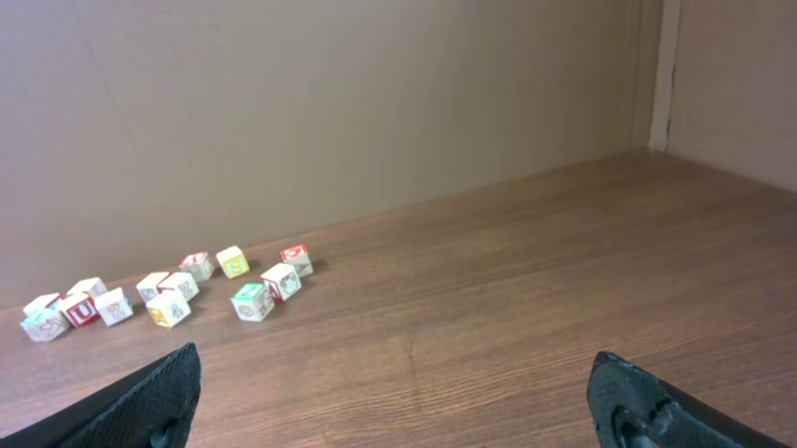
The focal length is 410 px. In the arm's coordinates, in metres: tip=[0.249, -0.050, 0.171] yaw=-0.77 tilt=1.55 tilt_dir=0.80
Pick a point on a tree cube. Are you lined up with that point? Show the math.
Tree cube: pixel (280, 278)
Where the gripper would land if lowered straight down: below the picture
Gap right in the picture ≈ -0.161 m
Gap up in the picture ≈ 0.314 m
Picture right, in the arm's axes = (cos(yaw), sin(yaw)) = (cos(-0.77), sin(-0.77)) = (0.718, -0.696)
Picture up, in the arm's axes = (-sin(yaw), cos(yaw)) = (0.696, 0.718)
Move = gap right * picture right + gap up * picture up = -0.161 * (0.718, -0.696) + 0.314 * (0.696, 0.718) = (0.103, 0.338) m
Goal = tip + move = (0.249, -0.050) + (0.103, 0.338) = (0.352, 0.288) m
Length of the move = sqrt(0.103^2 + 0.338^2) = 0.353 m
Lined up (within 0.02 m)? 0.353 >= 0.02, so no
